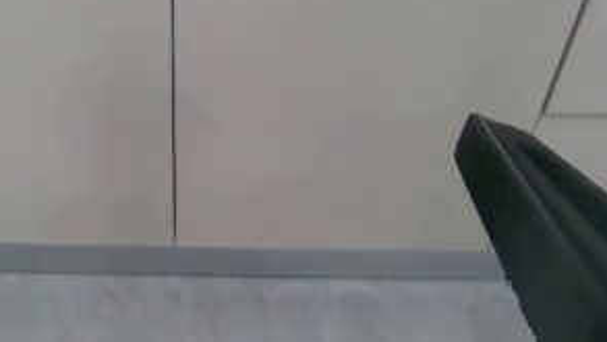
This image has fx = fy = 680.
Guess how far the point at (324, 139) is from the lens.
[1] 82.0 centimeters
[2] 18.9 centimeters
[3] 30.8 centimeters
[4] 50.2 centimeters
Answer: 1
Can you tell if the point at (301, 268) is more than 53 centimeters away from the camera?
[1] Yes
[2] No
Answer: 1
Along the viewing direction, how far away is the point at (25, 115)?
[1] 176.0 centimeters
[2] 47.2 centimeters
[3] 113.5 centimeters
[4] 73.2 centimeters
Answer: 4
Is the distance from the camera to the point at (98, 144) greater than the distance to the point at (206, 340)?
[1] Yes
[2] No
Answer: 2
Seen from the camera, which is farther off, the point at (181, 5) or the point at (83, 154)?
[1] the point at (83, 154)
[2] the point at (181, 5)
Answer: 1
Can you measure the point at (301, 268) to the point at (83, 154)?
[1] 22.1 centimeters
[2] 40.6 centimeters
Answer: 2
